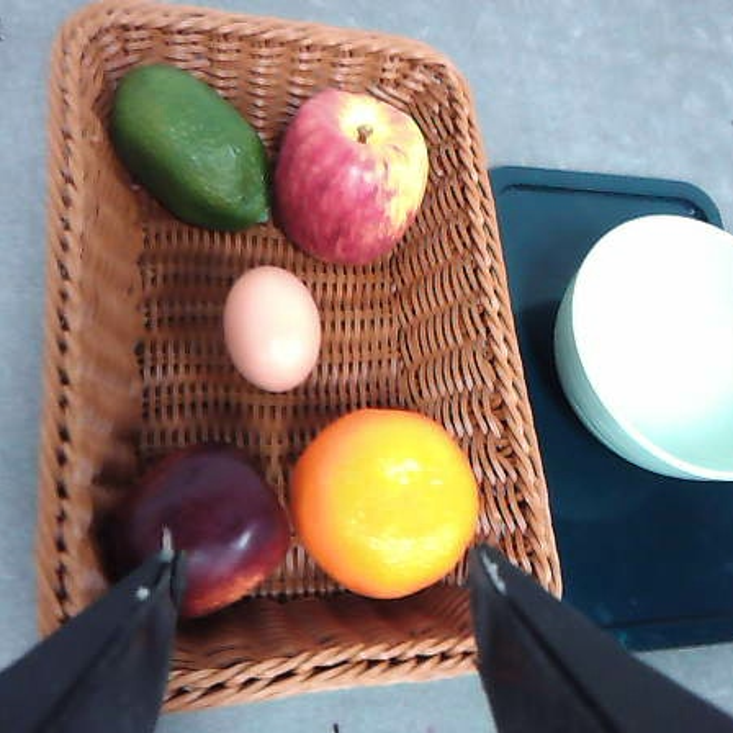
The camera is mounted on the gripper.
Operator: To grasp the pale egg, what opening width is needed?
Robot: Roughly 4.2 centimetres.
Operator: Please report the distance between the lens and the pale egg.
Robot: Roughly 32.1 centimetres.
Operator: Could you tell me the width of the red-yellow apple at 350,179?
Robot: Maybe 6.7 centimetres.
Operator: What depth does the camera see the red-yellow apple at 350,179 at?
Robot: About 32.0 centimetres.
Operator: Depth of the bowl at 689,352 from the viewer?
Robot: The depth is 41.7 centimetres.
